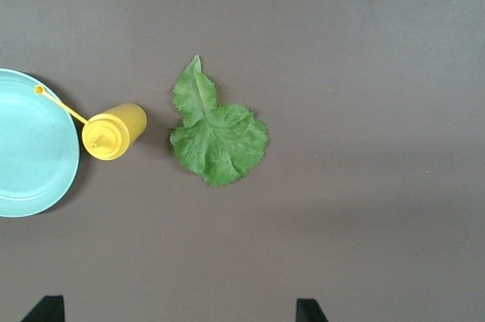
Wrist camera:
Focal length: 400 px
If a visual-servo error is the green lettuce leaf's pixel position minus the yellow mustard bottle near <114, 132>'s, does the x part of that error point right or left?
Right.

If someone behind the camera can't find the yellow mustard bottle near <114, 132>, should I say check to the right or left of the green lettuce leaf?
Left.

